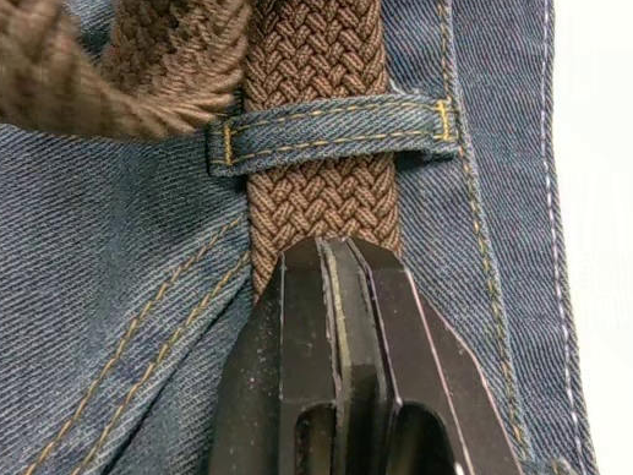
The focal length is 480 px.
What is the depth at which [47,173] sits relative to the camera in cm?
10.3

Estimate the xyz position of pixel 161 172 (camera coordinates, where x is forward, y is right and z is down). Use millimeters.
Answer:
(103, -33, -14)

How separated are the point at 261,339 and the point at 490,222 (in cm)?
6.3

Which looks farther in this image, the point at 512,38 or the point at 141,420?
the point at 512,38

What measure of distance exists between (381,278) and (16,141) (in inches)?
3.38

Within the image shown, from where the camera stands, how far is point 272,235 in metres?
0.099

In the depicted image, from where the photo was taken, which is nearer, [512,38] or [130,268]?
[130,268]

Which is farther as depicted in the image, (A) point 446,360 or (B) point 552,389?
(B) point 552,389

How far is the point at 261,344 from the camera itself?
65 millimetres

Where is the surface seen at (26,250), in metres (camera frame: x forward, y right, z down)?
(0.099, -0.060, 0.003)

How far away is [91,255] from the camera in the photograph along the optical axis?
3.96 inches

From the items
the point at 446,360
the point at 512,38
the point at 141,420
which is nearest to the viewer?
the point at 446,360

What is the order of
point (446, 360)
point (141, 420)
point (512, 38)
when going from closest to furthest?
point (446, 360)
point (141, 420)
point (512, 38)

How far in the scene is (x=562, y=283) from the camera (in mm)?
105

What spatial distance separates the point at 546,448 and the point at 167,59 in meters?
0.100

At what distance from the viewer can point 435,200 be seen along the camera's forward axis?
0.104 meters

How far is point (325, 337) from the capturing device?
63mm

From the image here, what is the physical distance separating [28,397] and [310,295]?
0.061m

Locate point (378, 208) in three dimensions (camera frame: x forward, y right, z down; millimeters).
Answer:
(100, 13, -6)

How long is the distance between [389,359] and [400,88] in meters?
0.069

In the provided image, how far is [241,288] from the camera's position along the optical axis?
99mm

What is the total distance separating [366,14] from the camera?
0.102 metres

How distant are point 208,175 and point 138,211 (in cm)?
1.6
